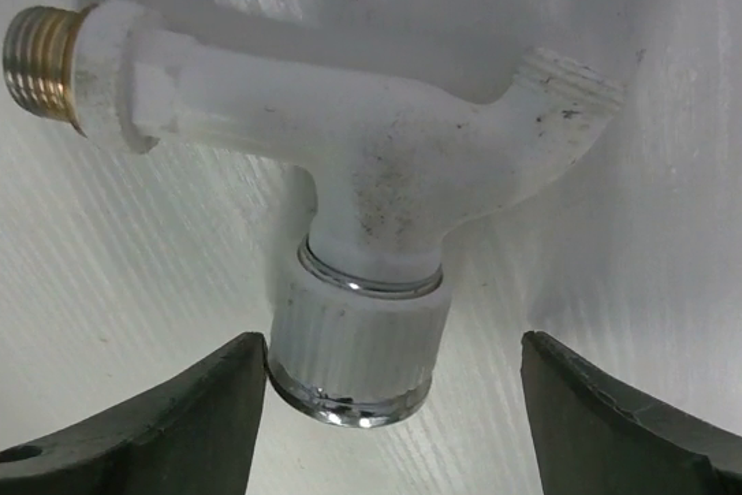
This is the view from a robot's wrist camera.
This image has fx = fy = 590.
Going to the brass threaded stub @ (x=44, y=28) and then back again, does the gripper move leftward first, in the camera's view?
Yes.
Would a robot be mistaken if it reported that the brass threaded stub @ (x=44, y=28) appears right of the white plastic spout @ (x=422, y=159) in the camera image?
Yes.
